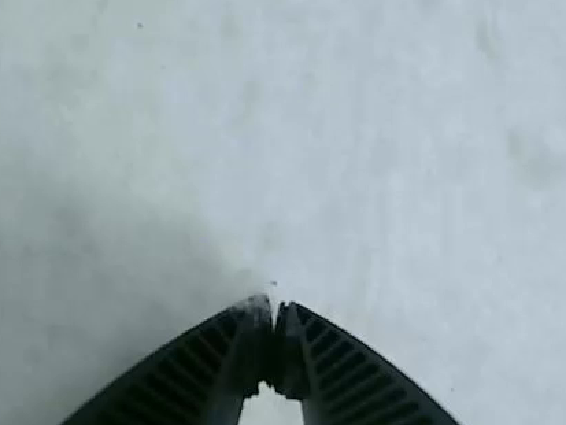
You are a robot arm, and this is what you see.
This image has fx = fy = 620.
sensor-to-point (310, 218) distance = 15.5 centimetres.
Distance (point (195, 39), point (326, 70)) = 3.3 centimetres.
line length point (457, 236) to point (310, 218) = 4.3 centimetres.
